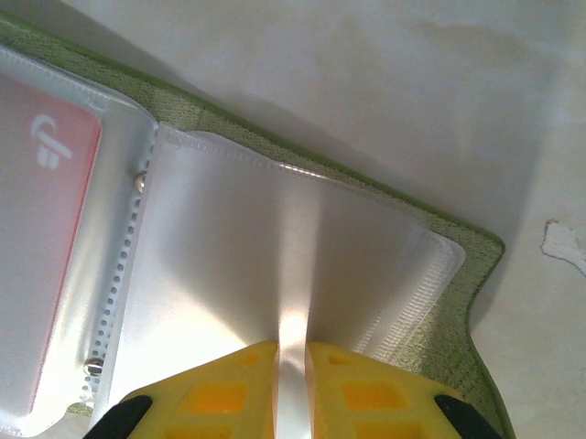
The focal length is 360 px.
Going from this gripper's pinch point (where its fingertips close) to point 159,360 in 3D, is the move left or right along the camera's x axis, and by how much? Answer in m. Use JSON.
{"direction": "left", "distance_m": 0.038}

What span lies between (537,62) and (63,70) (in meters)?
0.100

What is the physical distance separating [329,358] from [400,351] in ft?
0.073

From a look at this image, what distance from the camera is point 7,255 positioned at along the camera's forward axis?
0.277 ft

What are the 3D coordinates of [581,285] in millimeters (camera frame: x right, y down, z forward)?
(65, 14, 81)

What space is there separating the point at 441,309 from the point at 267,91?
6.5 cm

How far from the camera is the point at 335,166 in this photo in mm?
80

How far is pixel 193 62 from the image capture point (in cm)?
7.9

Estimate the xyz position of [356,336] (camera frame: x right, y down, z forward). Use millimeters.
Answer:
(16, 28, 90)

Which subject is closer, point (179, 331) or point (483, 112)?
point (483, 112)

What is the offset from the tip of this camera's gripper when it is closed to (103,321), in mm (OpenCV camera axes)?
(-52, -9, 3)

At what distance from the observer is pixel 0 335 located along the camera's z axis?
0.304 feet

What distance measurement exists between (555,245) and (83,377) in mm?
129

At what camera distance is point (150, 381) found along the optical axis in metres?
0.103

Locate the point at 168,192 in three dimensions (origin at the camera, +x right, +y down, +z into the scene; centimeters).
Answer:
(-2.8, -0.7, 8.2)

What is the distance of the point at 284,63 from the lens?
0.250ft

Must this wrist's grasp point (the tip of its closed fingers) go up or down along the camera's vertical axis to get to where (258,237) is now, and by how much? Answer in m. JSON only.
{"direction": "up", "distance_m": 0.032}

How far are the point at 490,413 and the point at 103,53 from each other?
12.8 centimetres

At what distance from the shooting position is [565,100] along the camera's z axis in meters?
0.070

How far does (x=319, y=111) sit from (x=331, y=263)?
0.035 m

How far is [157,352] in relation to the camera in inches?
3.87

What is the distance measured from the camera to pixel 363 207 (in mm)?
81

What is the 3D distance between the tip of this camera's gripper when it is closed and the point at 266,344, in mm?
12
